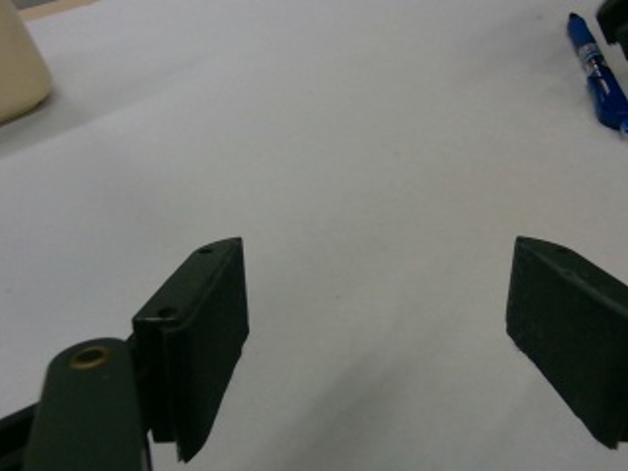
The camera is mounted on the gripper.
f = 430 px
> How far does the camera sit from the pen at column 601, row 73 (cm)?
It's about 24.7 cm away.
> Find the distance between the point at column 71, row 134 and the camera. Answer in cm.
Depth: 24.7 cm.
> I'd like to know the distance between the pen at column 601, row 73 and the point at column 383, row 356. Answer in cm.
About 22.9 cm apart.
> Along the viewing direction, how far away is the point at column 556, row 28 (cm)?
Depth: 31.3 cm.
